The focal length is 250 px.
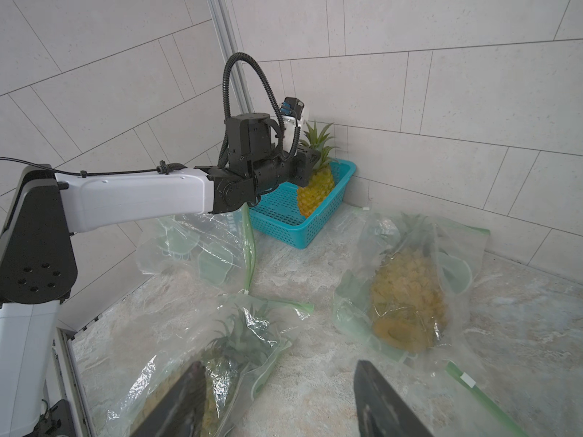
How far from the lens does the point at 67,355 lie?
20.65 inches

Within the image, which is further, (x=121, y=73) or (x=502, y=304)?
(x=121, y=73)

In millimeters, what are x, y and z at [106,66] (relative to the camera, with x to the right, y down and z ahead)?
(-393, -299, 515)

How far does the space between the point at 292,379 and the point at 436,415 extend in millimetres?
212

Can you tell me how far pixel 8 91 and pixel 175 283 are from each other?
46.4 centimetres

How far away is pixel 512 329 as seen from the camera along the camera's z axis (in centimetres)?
40.3

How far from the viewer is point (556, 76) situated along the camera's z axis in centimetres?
34.1

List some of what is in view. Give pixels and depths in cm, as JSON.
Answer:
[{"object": "pineapple", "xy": [317, 187], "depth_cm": 58.9}]

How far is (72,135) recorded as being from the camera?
0.506m

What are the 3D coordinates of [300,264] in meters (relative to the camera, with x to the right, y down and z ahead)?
(0.017, 0.103, 0.573)

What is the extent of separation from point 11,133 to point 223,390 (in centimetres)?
58.3

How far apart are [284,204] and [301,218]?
87 millimetres

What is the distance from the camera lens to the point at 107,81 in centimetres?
52.3

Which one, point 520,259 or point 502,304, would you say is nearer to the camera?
point 502,304

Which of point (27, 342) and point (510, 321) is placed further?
point (510, 321)

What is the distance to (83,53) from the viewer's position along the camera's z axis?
0.484m

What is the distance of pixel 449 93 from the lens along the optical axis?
1.375 feet

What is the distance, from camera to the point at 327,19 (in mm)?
474
